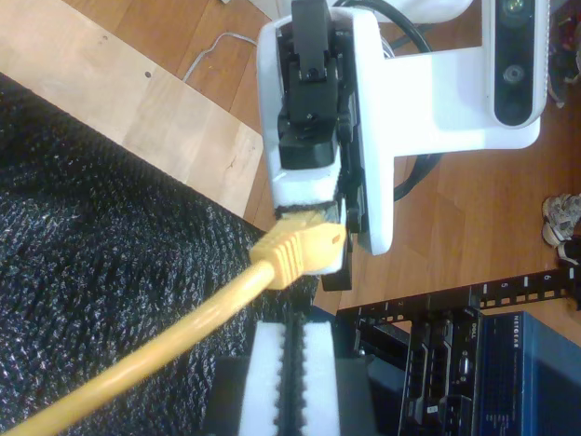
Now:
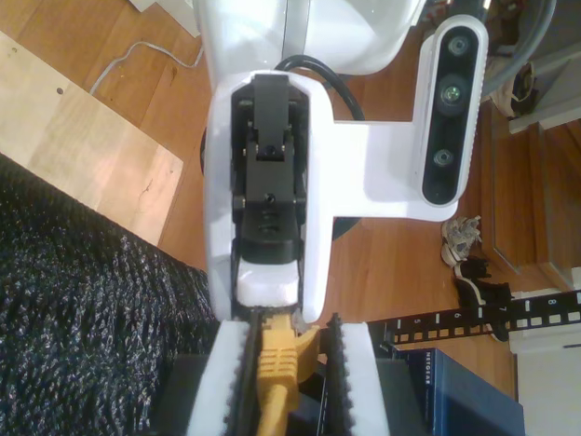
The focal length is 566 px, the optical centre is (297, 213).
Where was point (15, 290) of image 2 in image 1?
[112, 254]
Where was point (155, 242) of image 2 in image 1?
[241, 214]
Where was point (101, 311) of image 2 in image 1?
[190, 276]
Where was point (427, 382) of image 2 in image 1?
[516, 345]
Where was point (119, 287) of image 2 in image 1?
[207, 253]
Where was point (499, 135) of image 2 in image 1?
out of view
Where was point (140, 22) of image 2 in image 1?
[224, 14]
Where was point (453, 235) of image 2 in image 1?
[556, 213]
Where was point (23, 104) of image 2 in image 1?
[116, 88]
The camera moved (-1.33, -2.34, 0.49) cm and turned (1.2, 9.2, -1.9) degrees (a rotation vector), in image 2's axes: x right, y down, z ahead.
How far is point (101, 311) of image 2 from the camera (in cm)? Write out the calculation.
Same point in image 1: (190, 276)
Lens distortion: small
With the camera's turn undone = (190, 276) rotated by (-1.2, -9.2, 1.9) degrees = (89, 286)
Disparity in y = 286 - 311 = -25 px
Pixels from centre = 286 - 213 = 73 px
Depth = (focal length * move down - pixels from centre * move ahead) / disparity = (566 * (-2.34) - 73 * 0.49) / (-25) = (-1324.44 - 35.77) / (-25) = -1360.21 / (-25) = 54.4 cm
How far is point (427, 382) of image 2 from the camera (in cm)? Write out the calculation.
Same point in image 1: (516, 345)
Lens distortion: small
With the camera's turn undone = (516, 345) rotated by (-1.2, -9.2, 1.9) degrees = (413, 357)
Disparity in y = 357 - 382 = -25 px
Pixels from centre = 357 - 213 = 144 px
Depth = (focal length * move down - pixels from centre * move ahead) / disparity = (566 * (-2.34) - 144 * 0.49) / (-25) = (-1324.44 - 70.56) / (-25) = -1395 / (-25) = 55.8 cm
